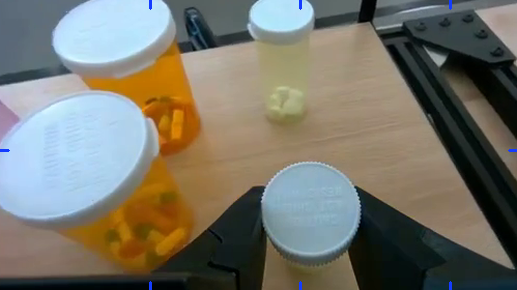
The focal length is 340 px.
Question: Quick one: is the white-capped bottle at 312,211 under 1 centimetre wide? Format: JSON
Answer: {"result": false}

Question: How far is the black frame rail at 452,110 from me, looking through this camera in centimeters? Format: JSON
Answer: {"result_cm": 21.9}

